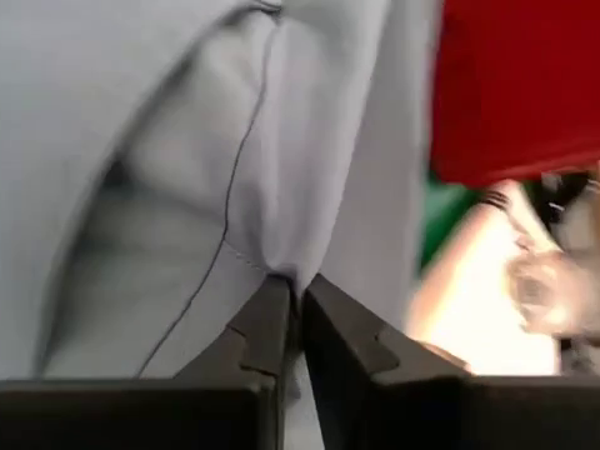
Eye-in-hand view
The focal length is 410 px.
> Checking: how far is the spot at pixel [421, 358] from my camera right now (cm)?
roughly 6.3 cm
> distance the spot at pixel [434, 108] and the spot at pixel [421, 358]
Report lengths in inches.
roughly 13.0 in
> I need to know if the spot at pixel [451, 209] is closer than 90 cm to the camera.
yes
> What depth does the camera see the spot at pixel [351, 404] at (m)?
roughly 0.072 m
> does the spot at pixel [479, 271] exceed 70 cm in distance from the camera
no
